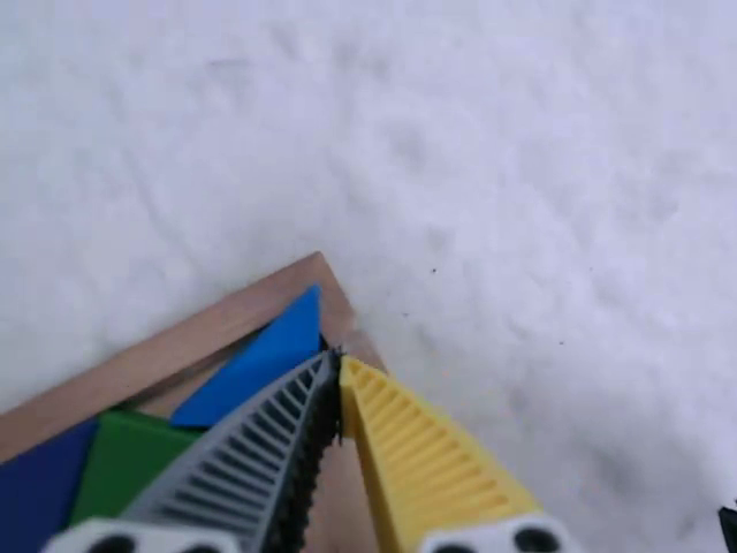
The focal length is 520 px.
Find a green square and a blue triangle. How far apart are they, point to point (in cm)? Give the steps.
Green square: pixel (134, 446), depth ~ 11.6 cm
Blue triangle: pixel (288, 342), depth ~ 12.2 cm
Offset across the image ~ 4.0 cm
Depth offset = 12.2 - 11.6 = 0.6 cm
Distance = sqrt(offset across the image**2 + depth offset**2) = sqrt(4.0**2 + 0.6**2) = 4.0 cm
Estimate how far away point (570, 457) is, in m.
0.14
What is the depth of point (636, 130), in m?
0.15
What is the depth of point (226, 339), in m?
0.12
